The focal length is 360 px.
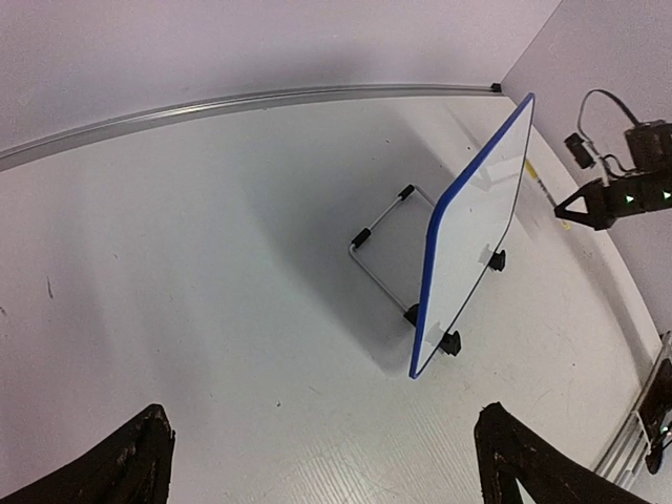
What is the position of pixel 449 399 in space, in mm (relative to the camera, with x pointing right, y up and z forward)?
(137, -172, 358)

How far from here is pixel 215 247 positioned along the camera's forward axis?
371 millimetres

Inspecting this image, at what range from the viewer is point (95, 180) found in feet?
1.200

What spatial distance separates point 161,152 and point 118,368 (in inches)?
10.42

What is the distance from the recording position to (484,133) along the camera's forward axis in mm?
631

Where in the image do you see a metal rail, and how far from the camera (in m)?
[242, 103], 0.498 m

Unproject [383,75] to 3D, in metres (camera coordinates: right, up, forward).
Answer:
(0.107, 0.321, 0.618)

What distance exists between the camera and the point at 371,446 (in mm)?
314

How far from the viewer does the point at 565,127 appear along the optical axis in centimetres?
68.2

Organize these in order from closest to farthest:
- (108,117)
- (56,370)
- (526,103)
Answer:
1. (56,370)
2. (526,103)
3. (108,117)

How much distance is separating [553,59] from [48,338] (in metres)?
1.037

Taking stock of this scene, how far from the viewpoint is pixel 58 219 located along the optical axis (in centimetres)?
32.9

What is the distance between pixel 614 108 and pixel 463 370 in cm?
66.1

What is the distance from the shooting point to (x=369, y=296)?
15.47 inches

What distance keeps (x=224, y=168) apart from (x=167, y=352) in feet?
0.752

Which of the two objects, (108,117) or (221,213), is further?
(108,117)

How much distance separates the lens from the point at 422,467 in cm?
31.4

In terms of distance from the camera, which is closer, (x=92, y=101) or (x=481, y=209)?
(x=481, y=209)
